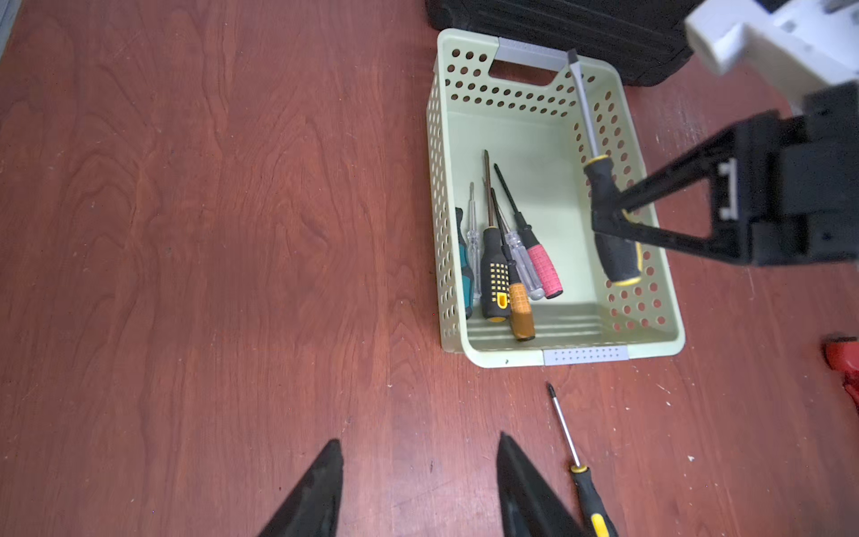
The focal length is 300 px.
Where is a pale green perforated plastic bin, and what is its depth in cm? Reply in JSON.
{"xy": [601, 323], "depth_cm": 33.7}
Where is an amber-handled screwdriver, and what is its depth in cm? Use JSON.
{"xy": [520, 306], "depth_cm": 30.5}
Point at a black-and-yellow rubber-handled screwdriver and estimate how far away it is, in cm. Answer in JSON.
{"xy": [592, 506], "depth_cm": 27.3}
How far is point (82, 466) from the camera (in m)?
0.217
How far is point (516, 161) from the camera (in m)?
0.369
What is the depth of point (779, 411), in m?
0.367
